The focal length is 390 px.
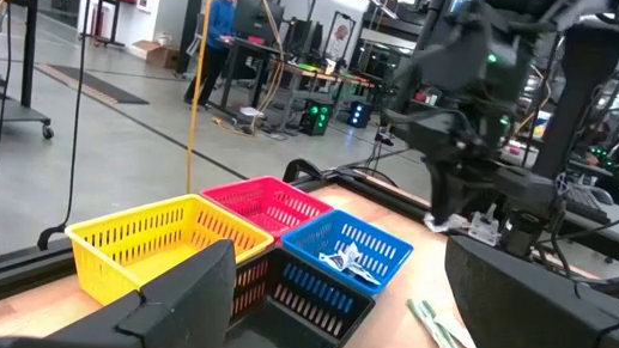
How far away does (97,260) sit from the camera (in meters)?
0.280

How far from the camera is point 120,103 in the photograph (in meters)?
3.438

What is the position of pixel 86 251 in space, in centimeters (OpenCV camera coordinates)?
(-16.7, 5.8, 28.4)

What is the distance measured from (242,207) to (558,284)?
0.455 m

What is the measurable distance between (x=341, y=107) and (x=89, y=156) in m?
3.134

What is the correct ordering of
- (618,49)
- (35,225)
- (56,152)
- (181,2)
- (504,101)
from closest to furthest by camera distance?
(504,101), (618,49), (35,225), (56,152), (181,2)

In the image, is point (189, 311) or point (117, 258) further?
point (117, 258)

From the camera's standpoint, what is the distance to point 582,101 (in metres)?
0.546

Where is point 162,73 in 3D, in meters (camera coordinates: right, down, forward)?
(-1.938, -1.320, 5.080)

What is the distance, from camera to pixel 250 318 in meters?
0.355

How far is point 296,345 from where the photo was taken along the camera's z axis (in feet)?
1.118

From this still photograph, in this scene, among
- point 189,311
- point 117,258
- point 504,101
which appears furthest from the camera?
point 504,101

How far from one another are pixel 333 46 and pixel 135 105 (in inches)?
86.56

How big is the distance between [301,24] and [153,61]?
2.149 m

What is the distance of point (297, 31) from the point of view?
3856mm

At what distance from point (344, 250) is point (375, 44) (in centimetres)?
420.9

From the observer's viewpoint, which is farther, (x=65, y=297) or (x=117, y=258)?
(x=117, y=258)

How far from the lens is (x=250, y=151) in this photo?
3314mm

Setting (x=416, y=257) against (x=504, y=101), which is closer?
(x=504, y=101)

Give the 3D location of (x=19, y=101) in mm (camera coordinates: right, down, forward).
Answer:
(-2015, -508, 2645)

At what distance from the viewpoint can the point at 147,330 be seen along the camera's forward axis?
2.34 inches

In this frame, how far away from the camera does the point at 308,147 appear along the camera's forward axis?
3.944 metres

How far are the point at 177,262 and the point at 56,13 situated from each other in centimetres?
560.9
